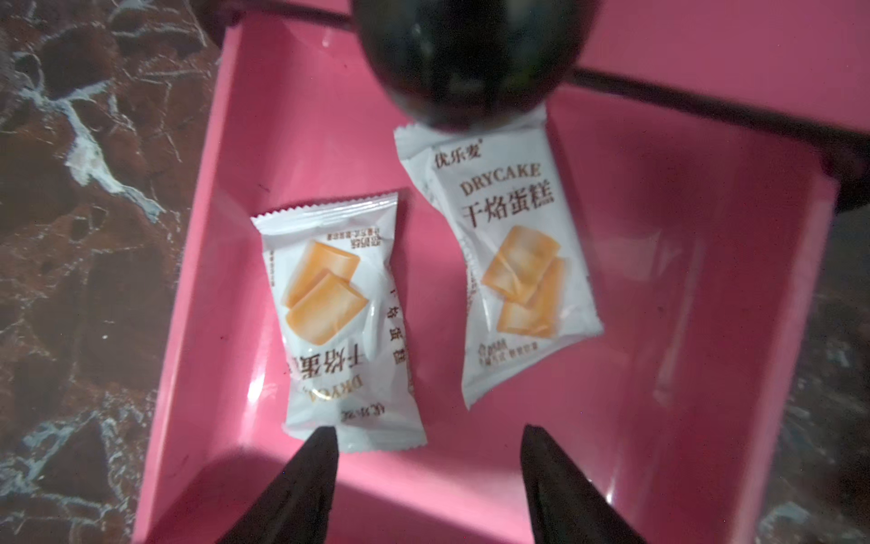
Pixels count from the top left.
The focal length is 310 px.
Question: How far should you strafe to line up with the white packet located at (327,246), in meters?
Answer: Approximately 0.037 meters left.

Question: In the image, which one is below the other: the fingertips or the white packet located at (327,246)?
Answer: In the image, the fingertips are below the white packet located at (327,246).

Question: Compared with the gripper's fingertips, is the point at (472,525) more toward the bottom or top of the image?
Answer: The point at (472,525) is closer to the bottom edge than the gripper's fingertips.

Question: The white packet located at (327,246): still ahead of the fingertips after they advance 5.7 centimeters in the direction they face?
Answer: no

